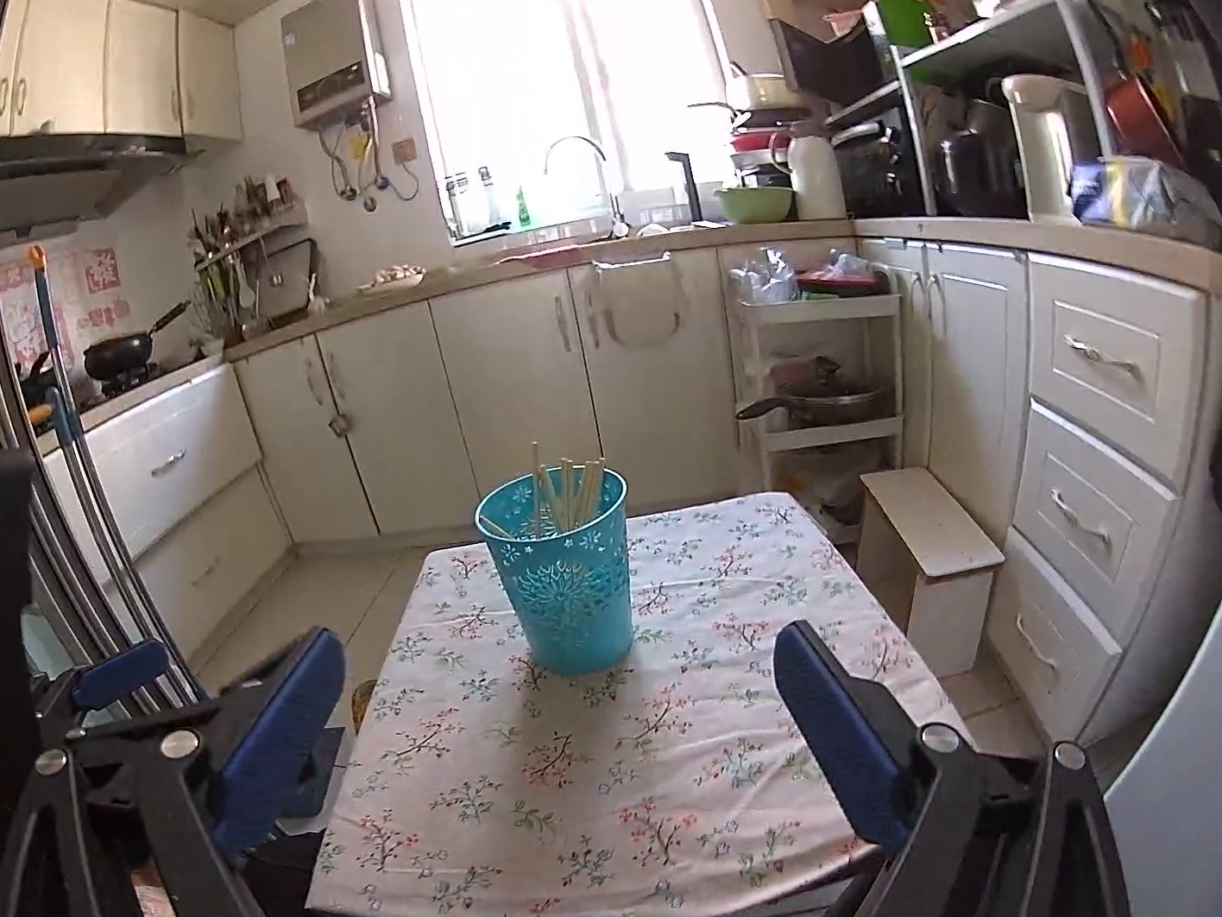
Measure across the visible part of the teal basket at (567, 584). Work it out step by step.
Real size ≈ 10.8 cm
Edge pixels: (499, 576), (629, 570)
Size in pixels = sqrt((629 - 499)^2 + (576 - 570)^2) = 130 px
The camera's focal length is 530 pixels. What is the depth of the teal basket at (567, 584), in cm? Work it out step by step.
Depth = focal length * real size / size in pixels = 530 * 10.8 / 130 = 44.0 cm
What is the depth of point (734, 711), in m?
0.38
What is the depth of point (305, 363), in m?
1.40
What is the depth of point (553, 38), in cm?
139.0
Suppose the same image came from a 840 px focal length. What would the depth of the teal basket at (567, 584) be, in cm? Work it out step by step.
Depth = focal length * real size / size in pixels = 840 * 10.8 / 130 = 69.8 cm
